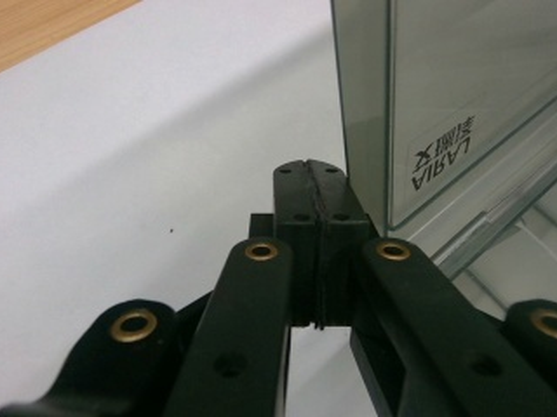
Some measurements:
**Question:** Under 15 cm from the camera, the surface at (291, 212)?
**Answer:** yes

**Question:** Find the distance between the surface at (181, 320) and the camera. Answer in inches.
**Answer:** 2.7 in

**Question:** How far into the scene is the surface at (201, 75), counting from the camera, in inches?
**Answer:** 8.0 in

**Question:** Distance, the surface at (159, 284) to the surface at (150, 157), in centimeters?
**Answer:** 6.2 cm

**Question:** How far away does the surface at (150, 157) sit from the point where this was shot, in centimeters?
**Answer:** 18.0 cm

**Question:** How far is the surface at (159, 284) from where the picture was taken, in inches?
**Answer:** 6.0 in

